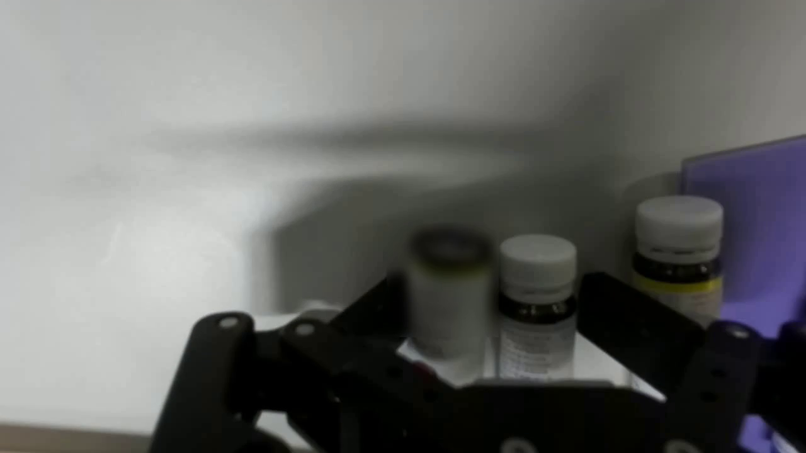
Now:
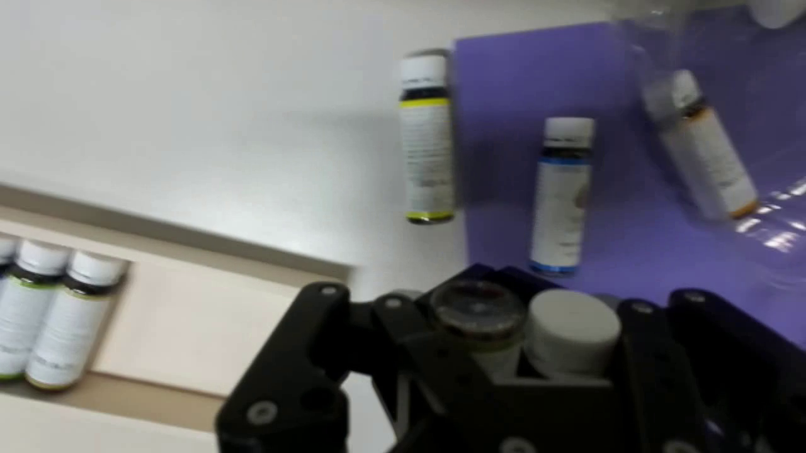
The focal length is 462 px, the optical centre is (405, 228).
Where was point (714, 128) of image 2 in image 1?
out of view
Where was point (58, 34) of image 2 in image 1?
[49, 206]
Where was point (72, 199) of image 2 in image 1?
[106, 428]
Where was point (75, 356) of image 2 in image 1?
out of view
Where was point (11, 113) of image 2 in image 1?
out of view
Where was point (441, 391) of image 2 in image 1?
on the gripper
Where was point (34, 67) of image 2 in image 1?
[17, 259]
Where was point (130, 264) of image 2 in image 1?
out of view
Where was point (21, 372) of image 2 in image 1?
out of view
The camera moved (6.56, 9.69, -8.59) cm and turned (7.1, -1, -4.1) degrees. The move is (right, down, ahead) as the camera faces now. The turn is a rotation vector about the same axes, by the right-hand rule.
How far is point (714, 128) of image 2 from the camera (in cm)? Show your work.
Same point in image 1: out of view, so can't triangulate
Depth: about 21.5 cm
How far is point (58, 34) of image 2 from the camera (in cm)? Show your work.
Same point in image 1: (49, 206)
Lens distortion: small
Without the rotation = (49, 206) rotated by (-7.1, 1, 4.1) degrees = (63, 238)
Parallax in y = 238 - 34 = 204 px
Pixels from centre = 238 - 228 = 10 px
Depth = (focal length * move down - pixels from centre * move ahead) / parallax = (462 * 9.69 - 10 * (-8.59)) / 204 = (4476.78 - (-85.9)) / 204 = 4562.68 / 204 = 22.4 cm
